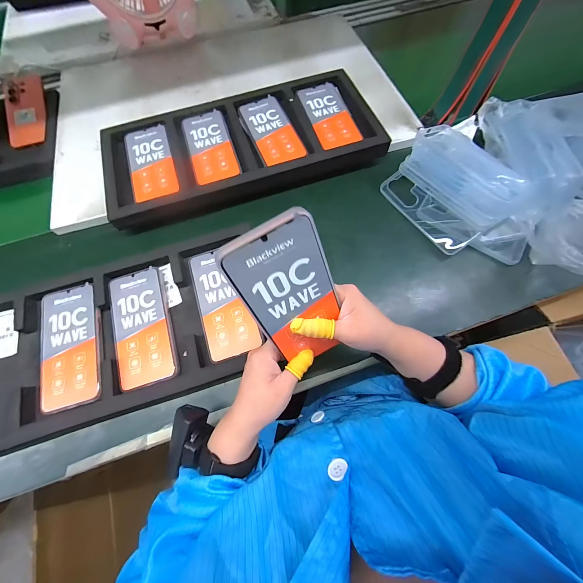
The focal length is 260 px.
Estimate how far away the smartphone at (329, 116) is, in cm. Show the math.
Edge pixels: (315, 86), (344, 146)
Physical span across the line of sight: about 12.5 cm
Apparent span = sqrt((344 - 315)^2 + (146 - 86)^2) = 67 px
Distance from the camera = focal length * physical span / apparent span = 260 * 12.5 / 67 = 48.5 cm
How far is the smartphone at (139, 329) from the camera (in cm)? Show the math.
Edge pixels: (131, 273), (150, 384)
Physical span across the line of sight: about 16.4 cm
Apparent span = sqrt((150 - 131)^2 + (384 - 273)^2) = 113 px
Distance from the camera = focal length * physical span / apparent span = 260 * 16.4 / 113 = 37.7 cm
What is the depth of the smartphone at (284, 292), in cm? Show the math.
Edge pixels: (257, 226), (326, 351)
Physical span across the line of sight: about 13.3 cm
Apparent span = sqrt((326 - 257)^2 + (351 - 226)^2) = 143 px
Distance from the camera = focal length * physical span / apparent span = 260 * 13.3 / 143 = 24.2 cm
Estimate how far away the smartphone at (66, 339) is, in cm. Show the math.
Edge pixels: (70, 288), (70, 408)
Physical span across the line of sight: about 17.1 cm
Apparent span = 408 - 288 = 120 px
Distance from the camera = focal length * physical span / apparent span = 260 * 17.1 / 120 = 37.0 cm
